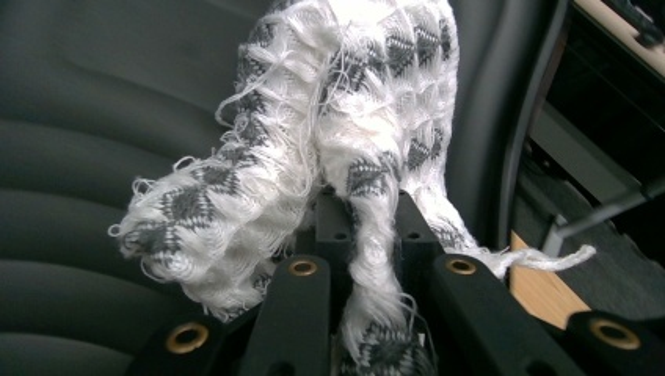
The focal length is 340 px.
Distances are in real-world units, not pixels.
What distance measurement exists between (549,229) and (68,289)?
5.850 ft

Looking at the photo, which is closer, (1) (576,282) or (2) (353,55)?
(2) (353,55)

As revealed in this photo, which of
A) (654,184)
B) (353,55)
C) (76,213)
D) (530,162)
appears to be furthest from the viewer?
(530,162)

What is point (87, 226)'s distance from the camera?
0.205 meters

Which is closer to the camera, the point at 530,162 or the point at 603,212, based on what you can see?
the point at 603,212

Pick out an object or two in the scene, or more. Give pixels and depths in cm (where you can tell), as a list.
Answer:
- ridged tray (85, 118)
- cloth (314, 141): 9.8 cm

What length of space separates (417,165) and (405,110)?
2.6 cm

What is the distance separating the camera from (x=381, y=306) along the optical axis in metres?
0.076

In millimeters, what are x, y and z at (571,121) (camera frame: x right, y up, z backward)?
(1008, 279, -1423)

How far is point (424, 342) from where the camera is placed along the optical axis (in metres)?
0.075

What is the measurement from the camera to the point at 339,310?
0.081 metres

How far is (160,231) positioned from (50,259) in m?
0.158

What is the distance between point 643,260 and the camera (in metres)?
1.764

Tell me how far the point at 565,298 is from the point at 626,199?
4.213 feet

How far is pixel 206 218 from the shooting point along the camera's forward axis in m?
0.088

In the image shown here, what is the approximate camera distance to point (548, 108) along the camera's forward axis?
56.31 inches

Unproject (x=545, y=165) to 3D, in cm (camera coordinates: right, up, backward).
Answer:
(113.1, 11.9, -179.9)

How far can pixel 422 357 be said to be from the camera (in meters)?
0.073
